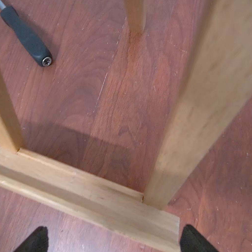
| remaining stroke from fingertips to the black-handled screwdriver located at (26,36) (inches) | 7 |
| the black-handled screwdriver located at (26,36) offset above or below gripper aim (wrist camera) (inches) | 4 up |
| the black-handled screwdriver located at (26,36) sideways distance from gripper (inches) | 4 left |
